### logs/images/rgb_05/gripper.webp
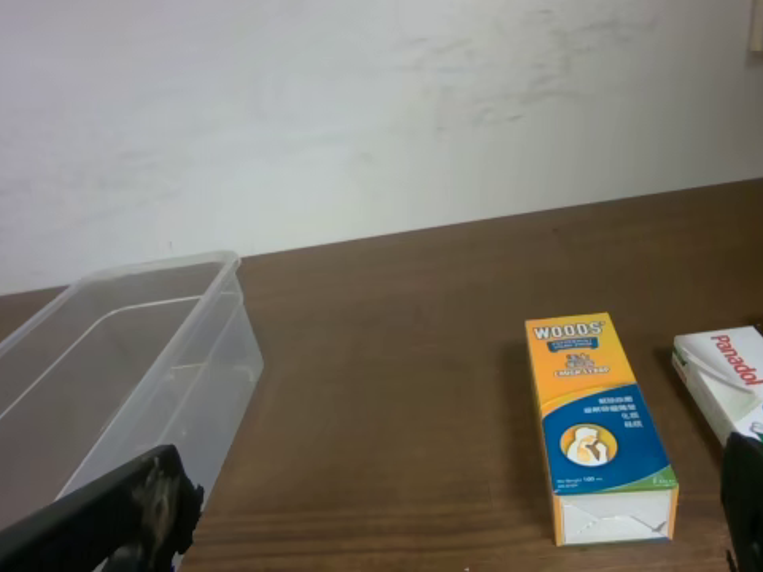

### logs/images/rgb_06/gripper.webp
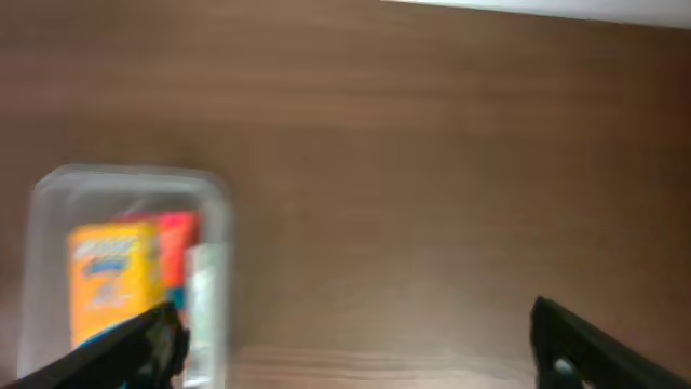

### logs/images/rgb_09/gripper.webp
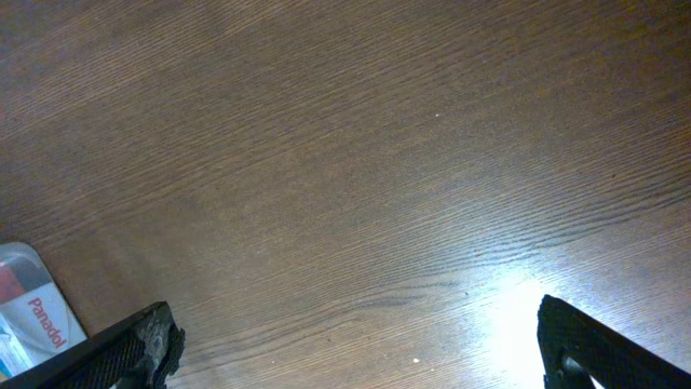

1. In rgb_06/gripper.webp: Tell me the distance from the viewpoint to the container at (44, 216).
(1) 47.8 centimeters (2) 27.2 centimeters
(2)
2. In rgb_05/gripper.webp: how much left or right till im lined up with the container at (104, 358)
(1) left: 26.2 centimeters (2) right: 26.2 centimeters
(1)
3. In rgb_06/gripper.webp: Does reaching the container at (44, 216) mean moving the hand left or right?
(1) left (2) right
(1)
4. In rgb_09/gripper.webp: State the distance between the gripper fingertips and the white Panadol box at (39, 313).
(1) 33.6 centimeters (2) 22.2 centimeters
(1)
